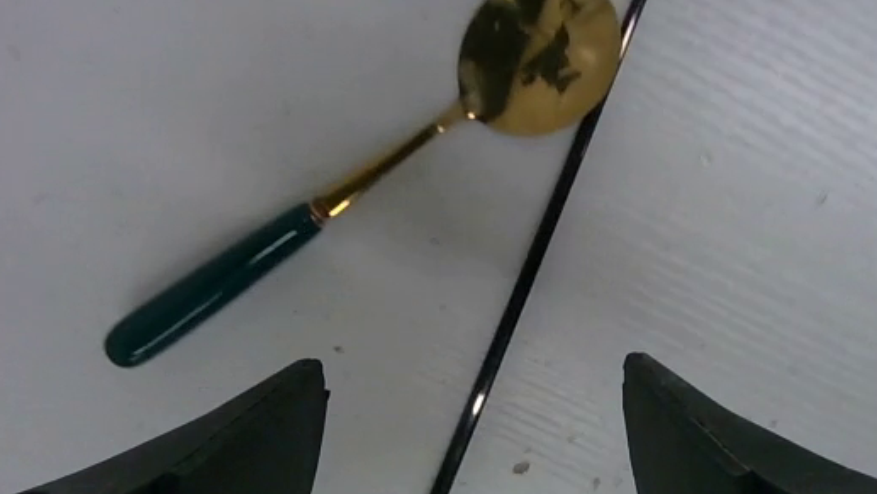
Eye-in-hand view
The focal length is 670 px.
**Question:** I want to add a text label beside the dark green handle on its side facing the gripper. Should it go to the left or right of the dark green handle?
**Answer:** Right.

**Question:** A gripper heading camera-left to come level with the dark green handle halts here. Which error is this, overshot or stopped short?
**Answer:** Stopped short.

